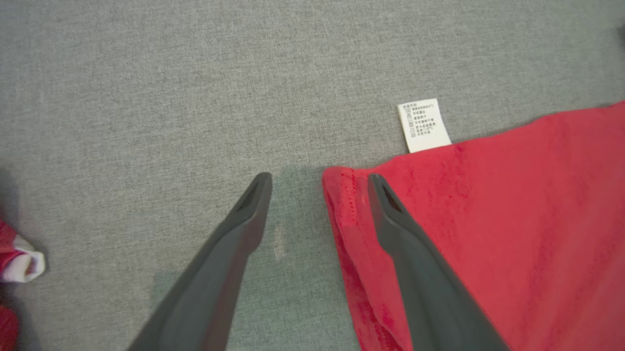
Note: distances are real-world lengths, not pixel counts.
<question>distance between pixel (104, 34) and pixel (414, 63)? No need to be exact.</question>
<answer>198 mm</answer>
<question>Pixel (177, 197) and pixel (537, 83): which of them is farther from the lens?</question>
<answer>That's pixel (537, 83).</answer>
<question>Tell me how far into the scene pixel (414, 63) sits, measured from the camera. No need to be exact.</question>
<answer>The camera is 156 mm from pixel (414, 63).</answer>
